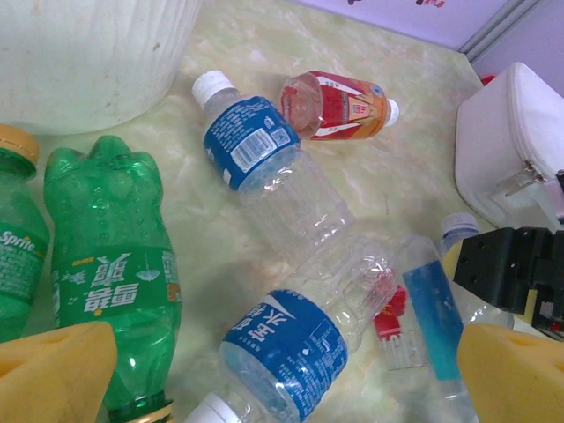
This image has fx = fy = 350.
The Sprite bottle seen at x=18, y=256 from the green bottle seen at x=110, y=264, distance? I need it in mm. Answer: 39 mm
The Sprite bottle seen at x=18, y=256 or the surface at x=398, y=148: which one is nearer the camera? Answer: the Sprite bottle seen at x=18, y=256
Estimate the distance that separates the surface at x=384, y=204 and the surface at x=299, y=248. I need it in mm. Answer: 149 mm
